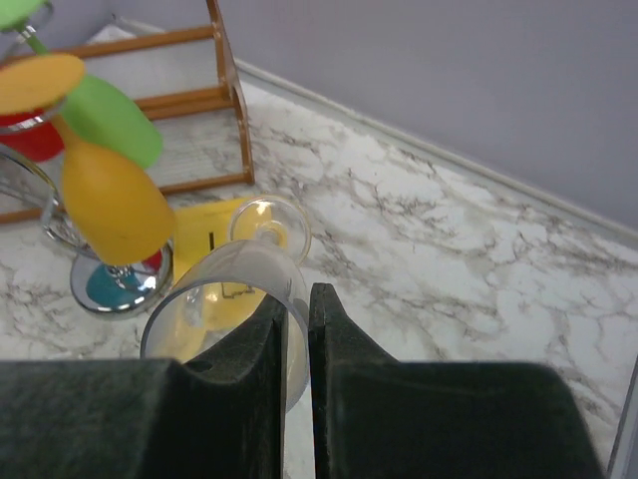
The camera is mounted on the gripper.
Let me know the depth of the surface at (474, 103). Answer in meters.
0.559 m.
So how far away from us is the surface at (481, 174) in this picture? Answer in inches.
24.6 in.
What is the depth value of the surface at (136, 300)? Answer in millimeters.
535 mm.
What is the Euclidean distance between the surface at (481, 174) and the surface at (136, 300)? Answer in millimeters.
552 mm.
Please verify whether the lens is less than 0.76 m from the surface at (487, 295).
Yes.
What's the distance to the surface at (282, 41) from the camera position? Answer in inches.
26.3 in.
